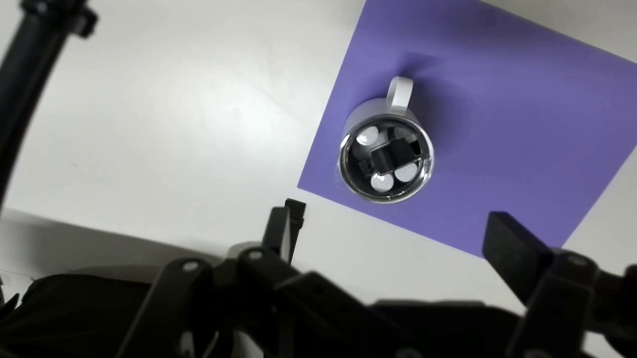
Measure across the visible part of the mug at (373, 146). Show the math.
Real size ≈ 7.9 cm
Edges: (339, 157), (424, 131)
Size in pixels = √((424 - 339)² + (157 - 131)²) = 89 px
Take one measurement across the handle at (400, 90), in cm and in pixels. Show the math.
Real size ≈ 3.2 cm
Edges: (394, 112), (404, 77)
Size in pixels = √((404 - 394)² + (112 - 77)²) = 36 px
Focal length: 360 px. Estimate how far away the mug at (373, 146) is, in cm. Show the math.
Depth = focal length · real size / size in pixels = 360 · 7.9 / 89 = 32.0 cm
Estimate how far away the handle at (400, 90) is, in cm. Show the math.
Depth = focal length · real size / size in pixels = 360 · 3.2 / 36 = 32.0 cm
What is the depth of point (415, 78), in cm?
39.7
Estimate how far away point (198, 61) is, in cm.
41.7
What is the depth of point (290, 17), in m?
0.39
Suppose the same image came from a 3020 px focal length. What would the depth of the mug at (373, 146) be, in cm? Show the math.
Depth = focal length · real size / size in pixels = 3020 · 7.9 / 89 = 268.1 cm
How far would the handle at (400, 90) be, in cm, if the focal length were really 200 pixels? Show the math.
Depth = focal length · real size / size in pixels = 200 · 3.2 / 36 = 17.8 cm
